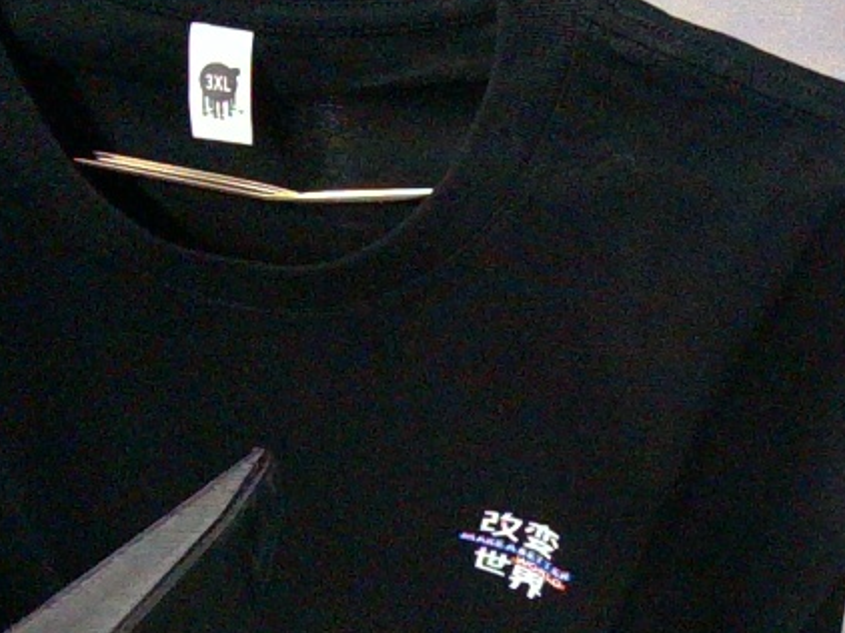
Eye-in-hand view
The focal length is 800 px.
Question: You're looking through the wrist camera. How would you move to aim straight at the small white tag @ column 219, row 83 in centimetres? No need to be exact.
Answer: left by 10, then up by 1

Question: How much does the wrist need to advance for the fingertips to be even with the T-shirt @ column 485, row 365 in centimetres? No need to be exact. Digits only.
Answer: 15

Question: Must the jaws be moved left so they line up with the T-shirt @ column 485, row 365?
Answer: Yes

Question: How far forward along the tool axis does the small white tag @ column 219, row 83 sit relative to the gripper's fingertips in centimetres? No need to be exact. Digits only.
Answer: 16

